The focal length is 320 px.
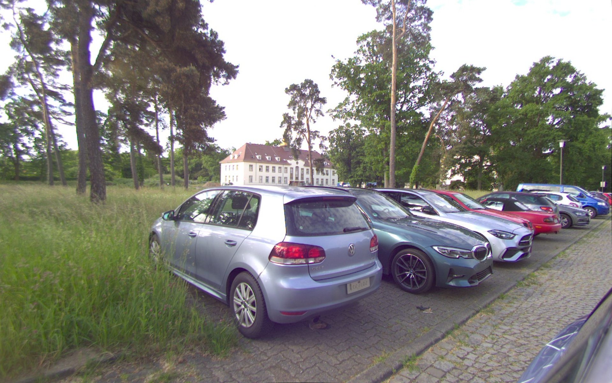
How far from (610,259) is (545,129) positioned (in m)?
64.1

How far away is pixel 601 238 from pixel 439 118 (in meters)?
43.2

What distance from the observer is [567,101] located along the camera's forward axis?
185 feet

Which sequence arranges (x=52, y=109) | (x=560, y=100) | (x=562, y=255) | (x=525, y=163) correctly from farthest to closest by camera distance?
1. (x=560, y=100)
2. (x=525, y=163)
3. (x=52, y=109)
4. (x=562, y=255)

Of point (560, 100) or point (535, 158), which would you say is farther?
point (535, 158)

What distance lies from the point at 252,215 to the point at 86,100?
33.0 feet

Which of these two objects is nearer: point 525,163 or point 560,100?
point 525,163

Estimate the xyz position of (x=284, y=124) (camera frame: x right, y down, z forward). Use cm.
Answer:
(-340, -1150, 6021)

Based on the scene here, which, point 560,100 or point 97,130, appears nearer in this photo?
point 97,130

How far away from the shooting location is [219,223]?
3.74 m

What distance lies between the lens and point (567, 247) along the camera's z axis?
850 cm

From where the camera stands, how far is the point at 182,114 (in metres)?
8.11

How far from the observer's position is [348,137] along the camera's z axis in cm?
7877

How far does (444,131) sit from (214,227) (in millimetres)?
52492

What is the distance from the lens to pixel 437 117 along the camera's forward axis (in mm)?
48347

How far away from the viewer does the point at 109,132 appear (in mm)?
10397

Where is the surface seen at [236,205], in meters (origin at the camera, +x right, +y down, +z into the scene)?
(-0.77, 0.20, 3.72)

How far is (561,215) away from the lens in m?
11.8

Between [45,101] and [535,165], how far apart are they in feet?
274

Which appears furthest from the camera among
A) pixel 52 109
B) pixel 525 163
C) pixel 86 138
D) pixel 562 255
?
pixel 525 163

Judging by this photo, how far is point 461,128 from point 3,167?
95.1 m

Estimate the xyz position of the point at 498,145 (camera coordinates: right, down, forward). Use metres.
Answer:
(38.31, -7.93, 61.78)

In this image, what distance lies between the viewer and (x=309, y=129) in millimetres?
61440
